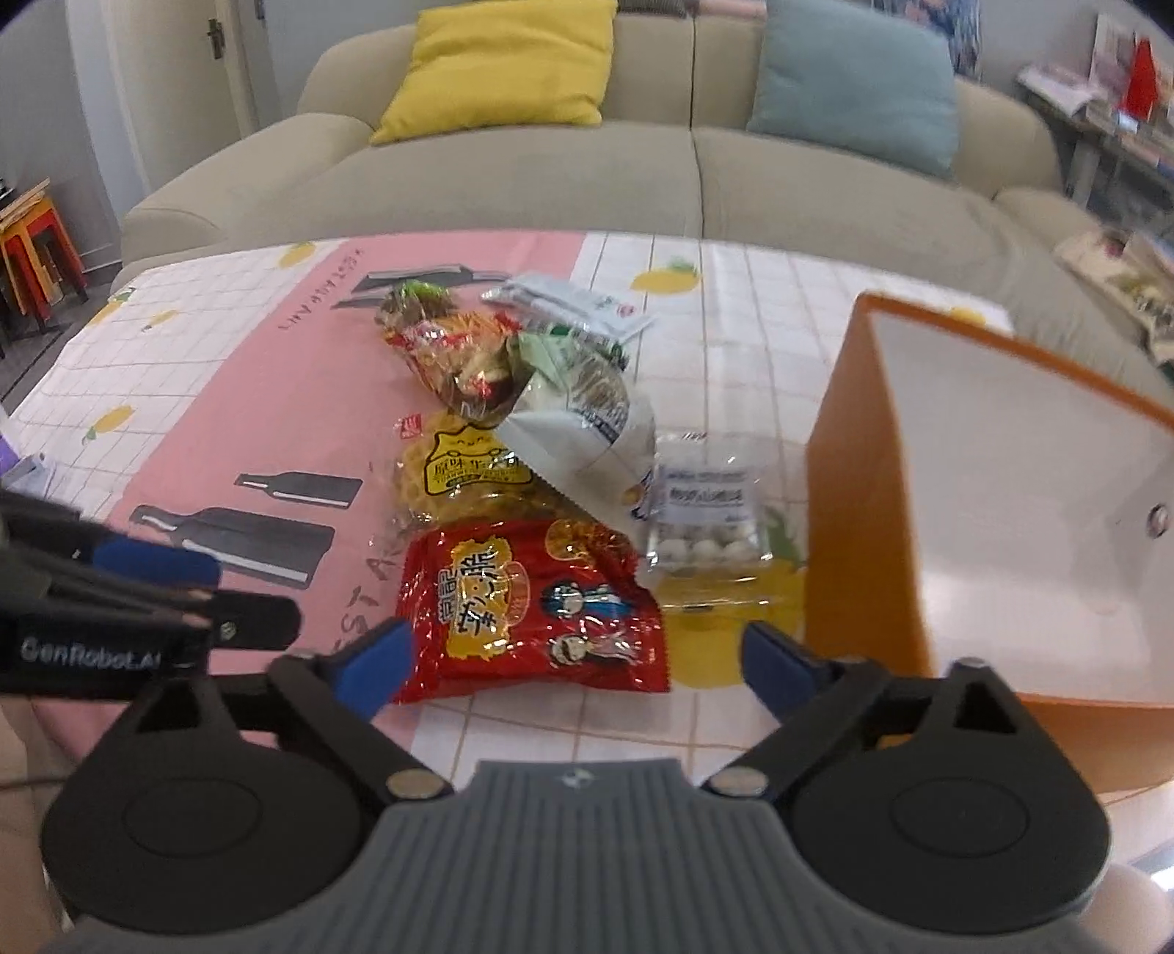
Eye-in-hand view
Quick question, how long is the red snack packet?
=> 12.0 cm
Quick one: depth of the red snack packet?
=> 23.6 cm
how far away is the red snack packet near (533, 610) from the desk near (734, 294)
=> 35.8 cm
